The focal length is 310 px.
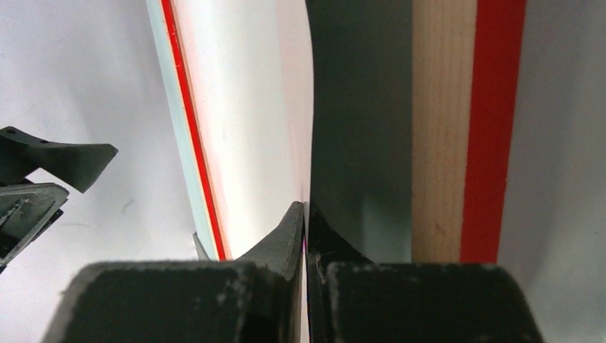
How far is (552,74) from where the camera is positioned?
0.218 ft

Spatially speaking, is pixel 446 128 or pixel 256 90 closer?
pixel 446 128

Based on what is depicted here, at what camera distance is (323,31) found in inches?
5.30

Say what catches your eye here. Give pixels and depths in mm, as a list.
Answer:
- thin sheet (243,128): 243 mm

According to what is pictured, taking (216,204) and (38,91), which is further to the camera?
(38,91)

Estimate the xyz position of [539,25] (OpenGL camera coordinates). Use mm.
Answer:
(51, 32, -66)

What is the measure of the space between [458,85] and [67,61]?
2.056 feet

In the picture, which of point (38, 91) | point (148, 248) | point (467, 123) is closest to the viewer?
point (467, 123)

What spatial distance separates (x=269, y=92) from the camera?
19.0 centimetres

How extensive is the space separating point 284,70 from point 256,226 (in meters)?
0.154

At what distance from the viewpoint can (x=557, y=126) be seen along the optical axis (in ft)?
0.223

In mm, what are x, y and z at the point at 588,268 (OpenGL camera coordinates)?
(65, -22, -70)

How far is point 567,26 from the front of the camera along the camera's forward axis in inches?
2.45

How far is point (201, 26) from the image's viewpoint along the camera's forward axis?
0.256 m

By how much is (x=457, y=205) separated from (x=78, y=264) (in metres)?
0.756

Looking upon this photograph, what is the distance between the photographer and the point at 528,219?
3.09 inches

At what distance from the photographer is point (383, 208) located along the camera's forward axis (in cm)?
13.3

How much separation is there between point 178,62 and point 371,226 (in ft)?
0.943
